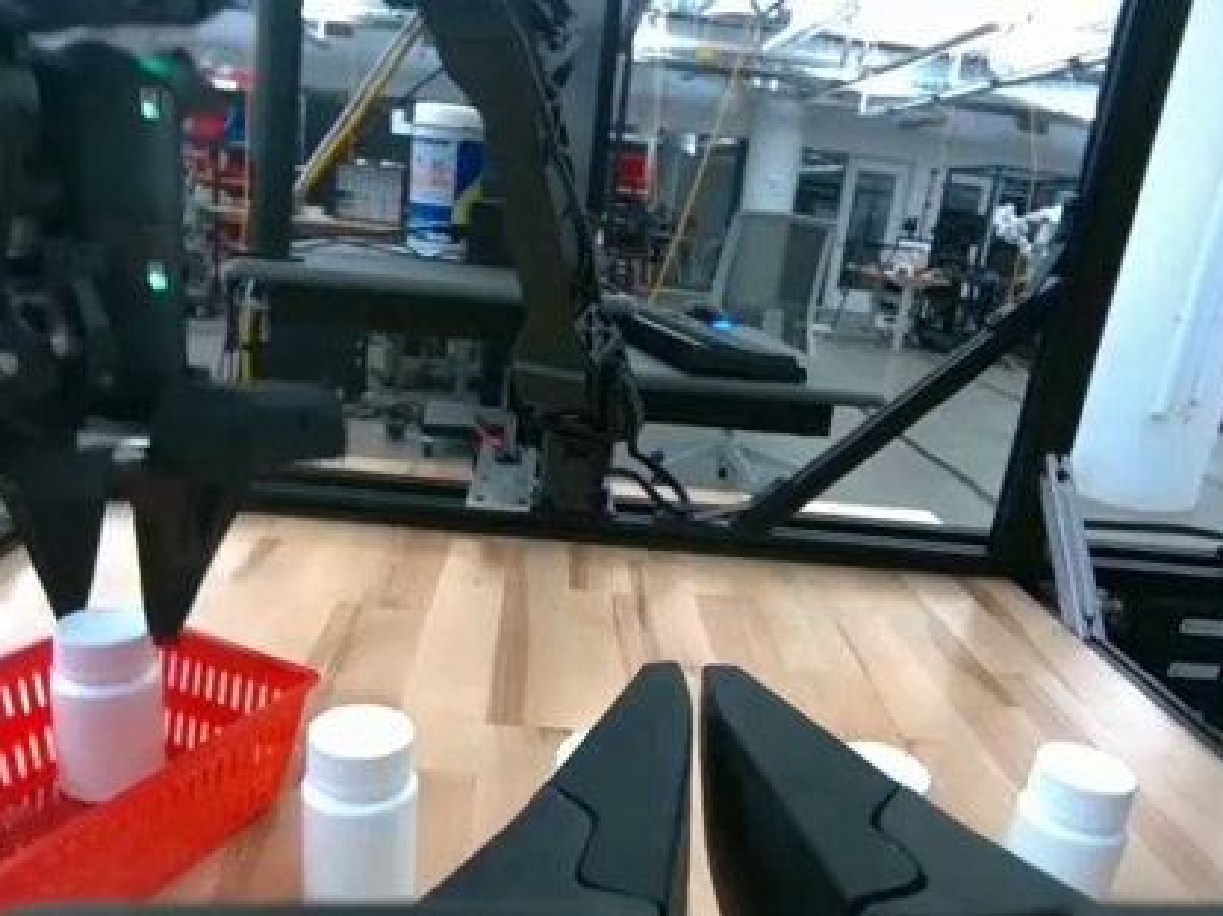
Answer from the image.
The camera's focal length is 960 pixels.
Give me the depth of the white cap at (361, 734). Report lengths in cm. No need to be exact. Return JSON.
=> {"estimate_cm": 34}
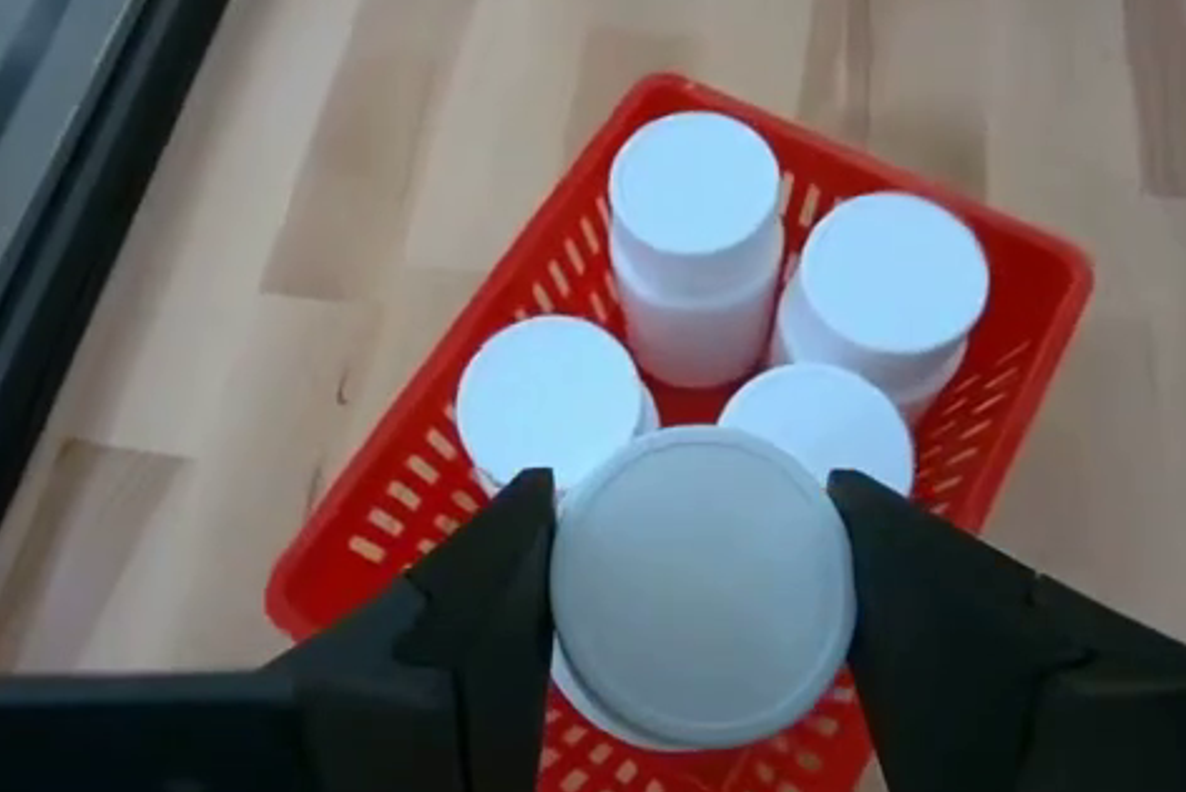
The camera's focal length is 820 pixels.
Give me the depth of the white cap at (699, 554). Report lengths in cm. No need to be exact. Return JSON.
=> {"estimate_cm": 9}
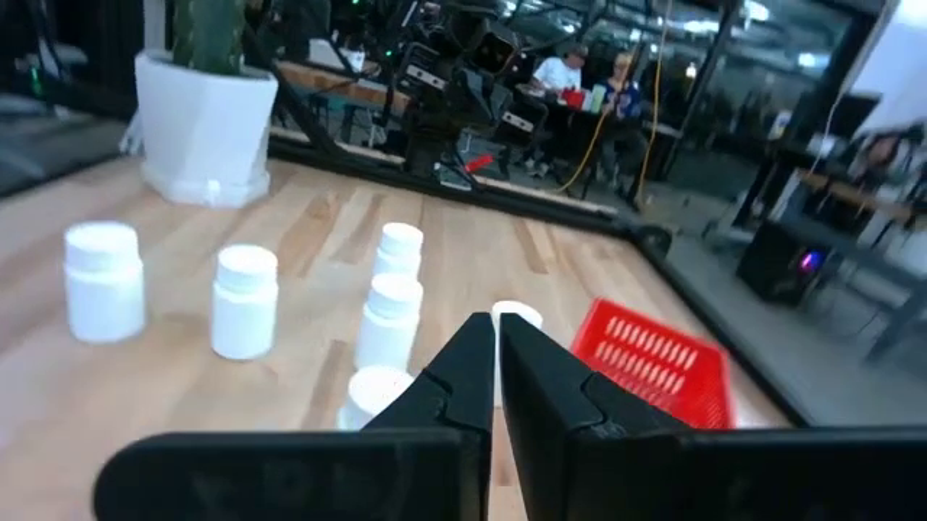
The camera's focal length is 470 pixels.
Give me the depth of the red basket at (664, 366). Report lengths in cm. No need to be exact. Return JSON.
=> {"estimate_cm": 40}
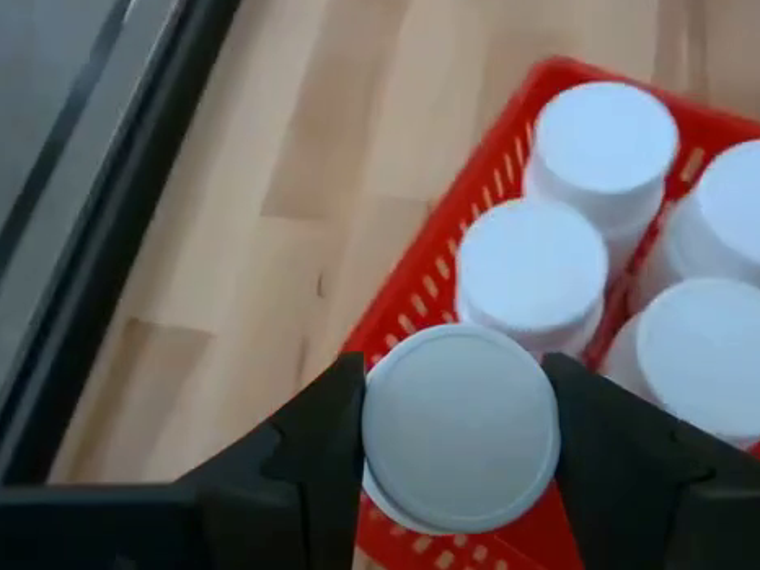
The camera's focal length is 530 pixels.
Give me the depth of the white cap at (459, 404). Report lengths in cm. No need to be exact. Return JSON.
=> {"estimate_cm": 9}
